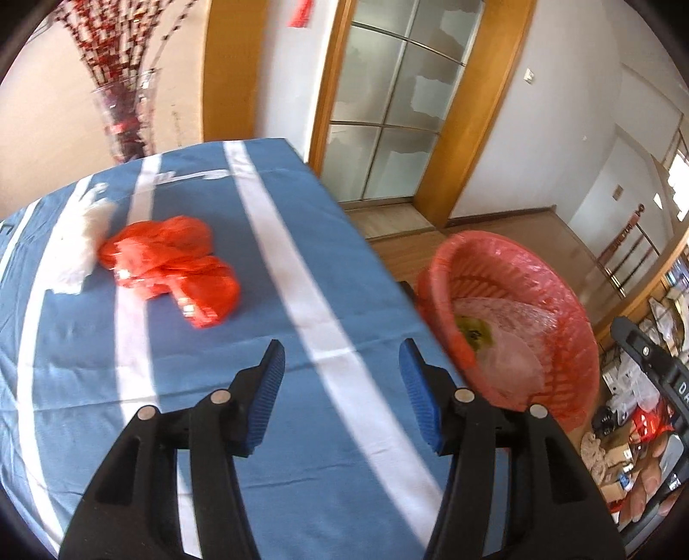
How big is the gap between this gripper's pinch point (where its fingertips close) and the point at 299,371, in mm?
40

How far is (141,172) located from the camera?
264mm

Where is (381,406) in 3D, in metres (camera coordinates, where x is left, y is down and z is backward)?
(-0.024, 0.076, -0.149)

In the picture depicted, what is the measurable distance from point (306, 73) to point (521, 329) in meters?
0.85

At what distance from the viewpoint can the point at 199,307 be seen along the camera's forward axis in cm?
14.7

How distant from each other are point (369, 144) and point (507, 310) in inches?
46.87

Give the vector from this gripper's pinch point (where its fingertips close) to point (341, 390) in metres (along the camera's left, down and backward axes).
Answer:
(0.000, 0.031, -0.021)

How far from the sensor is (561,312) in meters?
0.30

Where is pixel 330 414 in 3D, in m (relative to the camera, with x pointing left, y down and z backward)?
(0.007, 0.077, -0.140)

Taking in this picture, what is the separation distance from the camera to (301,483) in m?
0.11

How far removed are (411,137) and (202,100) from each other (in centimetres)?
118.6

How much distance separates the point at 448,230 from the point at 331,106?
1.25 m

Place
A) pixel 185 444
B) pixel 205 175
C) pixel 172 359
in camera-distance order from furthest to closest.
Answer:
pixel 205 175
pixel 172 359
pixel 185 444

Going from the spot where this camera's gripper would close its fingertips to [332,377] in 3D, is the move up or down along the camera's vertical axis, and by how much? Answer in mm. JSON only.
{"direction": "down", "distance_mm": 24}

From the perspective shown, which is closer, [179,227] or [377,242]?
[179,227]

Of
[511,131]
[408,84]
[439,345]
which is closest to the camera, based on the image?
[439,345]

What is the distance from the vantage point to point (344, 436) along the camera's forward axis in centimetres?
13.3

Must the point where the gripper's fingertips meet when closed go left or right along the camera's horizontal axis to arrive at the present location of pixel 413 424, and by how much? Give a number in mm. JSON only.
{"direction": "right", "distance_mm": 44}

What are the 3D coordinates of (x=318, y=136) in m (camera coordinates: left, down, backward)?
(0.078, -0.488, -0.790)

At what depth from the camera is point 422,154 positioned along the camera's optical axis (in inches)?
57.99

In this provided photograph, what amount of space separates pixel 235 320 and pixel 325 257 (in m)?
0.09

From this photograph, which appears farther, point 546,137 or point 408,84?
point 546,137

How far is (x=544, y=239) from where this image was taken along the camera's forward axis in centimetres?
209.5

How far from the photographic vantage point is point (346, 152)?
1247mm

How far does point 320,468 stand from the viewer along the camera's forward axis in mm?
118

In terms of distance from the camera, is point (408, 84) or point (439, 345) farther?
point (408, 84)

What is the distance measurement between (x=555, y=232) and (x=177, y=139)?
11.408 ft
